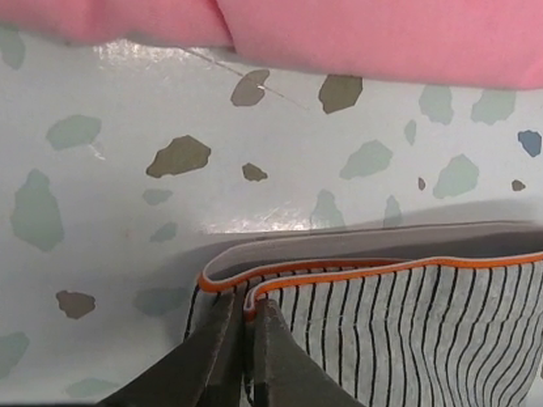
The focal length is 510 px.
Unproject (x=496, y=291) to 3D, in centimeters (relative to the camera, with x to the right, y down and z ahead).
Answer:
(8.1, 3.2, 18.2)

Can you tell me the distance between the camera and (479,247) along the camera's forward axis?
0.644ft

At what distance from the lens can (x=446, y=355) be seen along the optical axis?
0.190 metres

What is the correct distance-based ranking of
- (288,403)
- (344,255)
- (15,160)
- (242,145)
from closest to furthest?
(288,403) < (15,160) < (242,145) < (344,255)

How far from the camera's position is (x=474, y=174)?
196mm

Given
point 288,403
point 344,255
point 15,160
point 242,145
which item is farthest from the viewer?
point 344,255

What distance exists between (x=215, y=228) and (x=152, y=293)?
0.028 metres

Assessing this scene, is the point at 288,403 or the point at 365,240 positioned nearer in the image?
the point at 288,403

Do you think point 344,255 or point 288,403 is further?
point 344,255

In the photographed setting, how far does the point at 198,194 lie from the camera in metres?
0.154

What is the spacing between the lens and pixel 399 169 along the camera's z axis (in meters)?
0.181

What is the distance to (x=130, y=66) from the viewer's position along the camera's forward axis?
0.452 feet

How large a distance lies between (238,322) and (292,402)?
47mm

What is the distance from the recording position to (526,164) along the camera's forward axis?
207mm

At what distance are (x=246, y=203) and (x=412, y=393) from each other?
0.322 feet

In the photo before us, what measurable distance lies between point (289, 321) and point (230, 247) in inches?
1.16

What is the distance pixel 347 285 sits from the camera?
161mm

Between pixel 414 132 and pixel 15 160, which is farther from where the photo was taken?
pixel 414 132

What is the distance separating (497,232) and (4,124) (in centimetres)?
17.7

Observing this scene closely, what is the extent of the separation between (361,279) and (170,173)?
0.068m

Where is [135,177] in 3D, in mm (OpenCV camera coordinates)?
(-39, -7, 146)

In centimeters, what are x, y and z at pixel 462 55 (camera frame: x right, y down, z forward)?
(6.3, -4.9, 16.9)

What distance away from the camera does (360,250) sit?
0.589 feet
